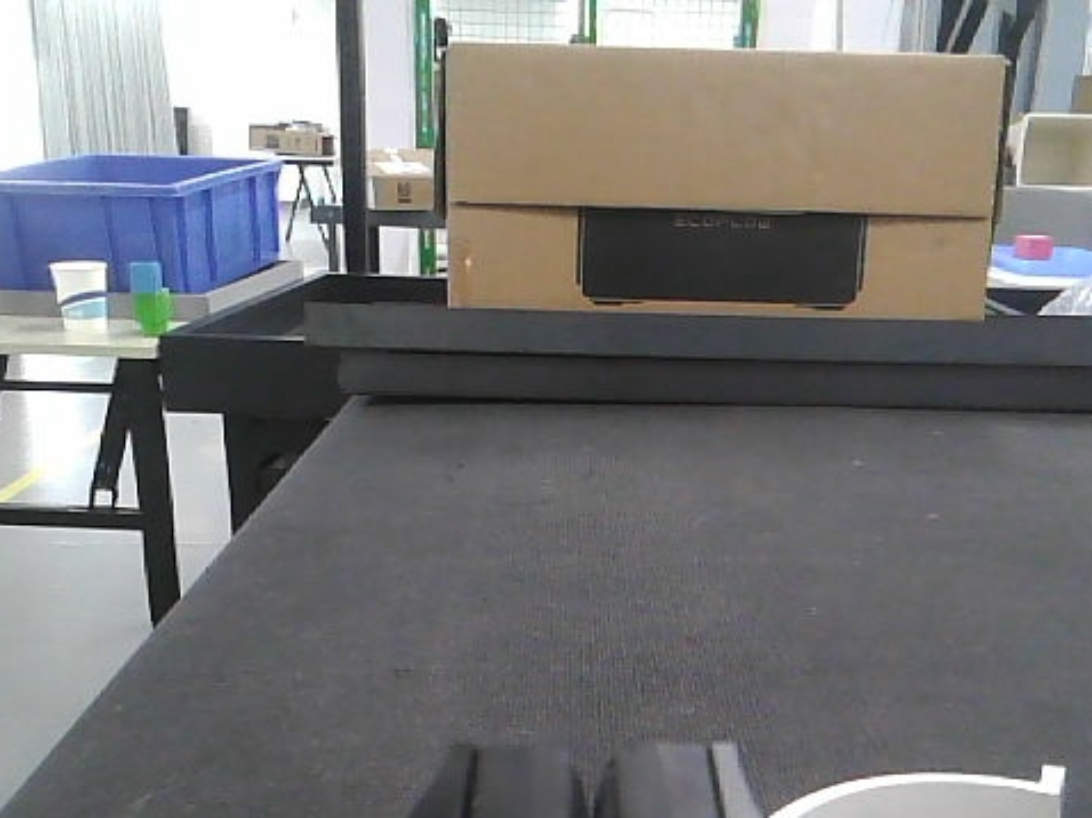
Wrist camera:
<question>the large cardboard box how wide
Measure in cm. A rough figure will do. Answer in JSON.</question>
<answer>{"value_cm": 21}</answer>
<question>The large cardboard box length? Measure in cm. A rough figure will do. Answer in JSON.</question>
<answer>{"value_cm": 45}</answer>
<question>When you look at this photo, can you tell me which of the two, the blue bin or the large cardboard box, is positioned farther away from the camera that took it? Answer in JSON.</question>
<answer>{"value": "blue bin"}</answer>
